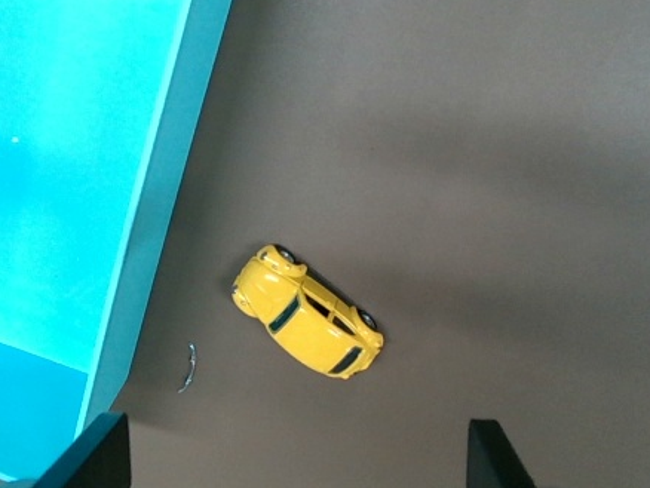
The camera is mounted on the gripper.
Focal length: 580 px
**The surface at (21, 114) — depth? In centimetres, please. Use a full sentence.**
Looking through the camera, the surface at (21, 114) is about 37.8 cm away.

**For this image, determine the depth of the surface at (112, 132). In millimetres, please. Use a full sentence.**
The camera sees the surface at (112, 132) at a depth of 376 mm.

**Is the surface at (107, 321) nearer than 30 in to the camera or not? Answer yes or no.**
Yes.

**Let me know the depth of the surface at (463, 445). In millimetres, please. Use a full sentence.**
In this image, the depth of the surface at (463, 445) is roughly 432 mm.

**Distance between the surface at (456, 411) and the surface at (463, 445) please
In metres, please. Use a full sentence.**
The direct distance between the surface at (456, 411) and the surface at (463, 445) works out to 0.031 m.

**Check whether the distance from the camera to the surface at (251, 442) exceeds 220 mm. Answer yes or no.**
Yes.

